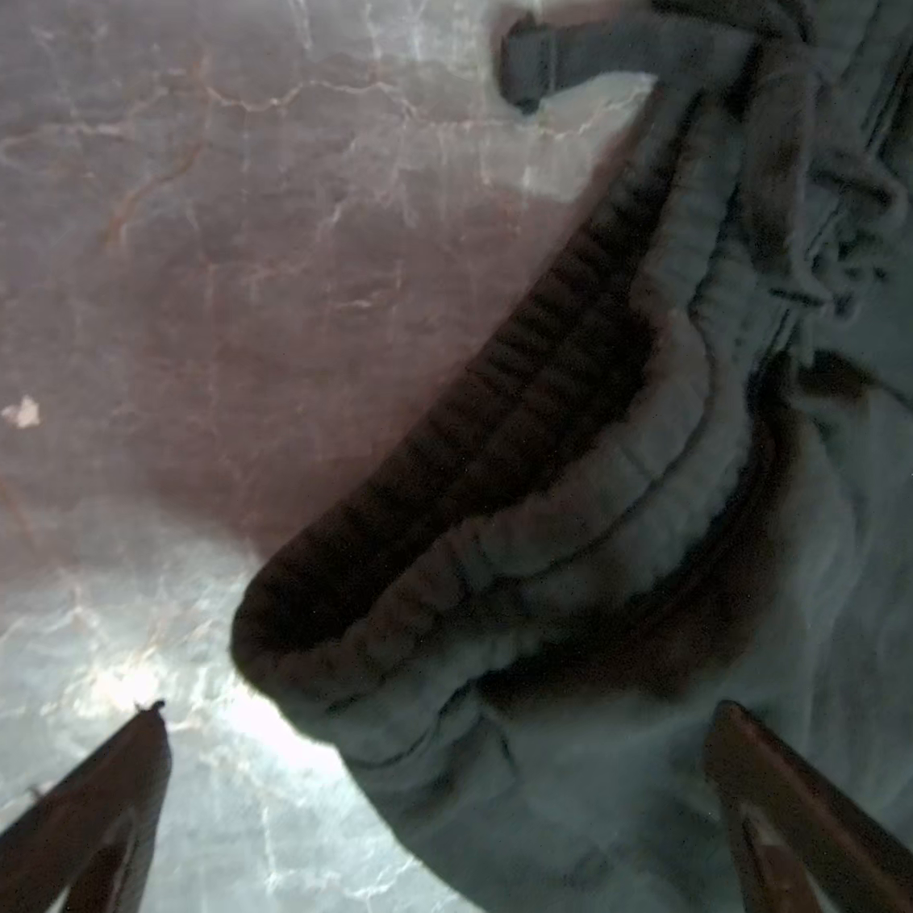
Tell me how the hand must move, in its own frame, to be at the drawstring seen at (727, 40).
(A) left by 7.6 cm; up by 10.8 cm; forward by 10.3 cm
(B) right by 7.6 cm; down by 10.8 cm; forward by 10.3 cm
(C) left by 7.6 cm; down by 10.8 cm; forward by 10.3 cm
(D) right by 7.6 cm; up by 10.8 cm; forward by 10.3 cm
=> (D) right by 7.6 cm; up by 10.8 cm; forward by 10.3 cm
